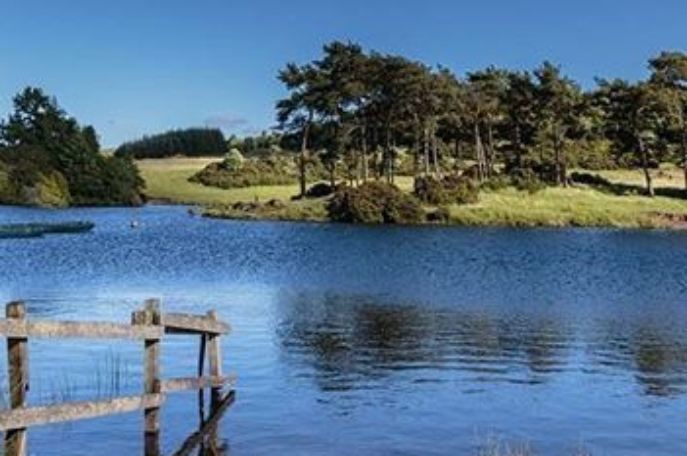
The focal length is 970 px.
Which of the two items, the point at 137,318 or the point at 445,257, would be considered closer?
the point at 137,318

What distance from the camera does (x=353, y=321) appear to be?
26.4m

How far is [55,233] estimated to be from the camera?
65191 mm

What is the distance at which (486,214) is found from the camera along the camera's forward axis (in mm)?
76251

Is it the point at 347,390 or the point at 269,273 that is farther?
the point at 269,273

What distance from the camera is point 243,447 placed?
12.9 m

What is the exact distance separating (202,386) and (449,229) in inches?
2162

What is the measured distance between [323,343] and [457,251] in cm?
2905

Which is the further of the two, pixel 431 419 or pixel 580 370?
pixel 580 370

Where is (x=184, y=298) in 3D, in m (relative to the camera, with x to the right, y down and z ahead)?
(-5.24, 2.33, 31.75)

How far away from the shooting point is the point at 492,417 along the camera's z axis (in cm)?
1487

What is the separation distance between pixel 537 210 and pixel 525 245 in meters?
22.5

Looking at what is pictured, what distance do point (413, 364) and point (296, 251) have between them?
31395 millimetres

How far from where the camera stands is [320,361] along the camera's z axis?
20.0 meters

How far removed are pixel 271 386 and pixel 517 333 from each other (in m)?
9.26

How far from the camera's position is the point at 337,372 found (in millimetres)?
18624

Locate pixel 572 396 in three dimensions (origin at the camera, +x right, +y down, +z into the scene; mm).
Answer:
(3969, 2926, 16799)

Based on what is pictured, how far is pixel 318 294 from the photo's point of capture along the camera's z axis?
3298cm

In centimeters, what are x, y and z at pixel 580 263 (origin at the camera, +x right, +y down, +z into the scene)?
(1100, 166, 4534)

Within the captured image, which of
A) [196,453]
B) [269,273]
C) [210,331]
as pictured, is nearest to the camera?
[196,453]

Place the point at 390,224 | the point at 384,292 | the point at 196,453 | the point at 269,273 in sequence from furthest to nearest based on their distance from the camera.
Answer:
the point at 390,224 → the point at 269,273 → the point at 384,292 → the point at 196,453

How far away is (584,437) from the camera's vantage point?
541 inches

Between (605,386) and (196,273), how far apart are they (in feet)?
84.3
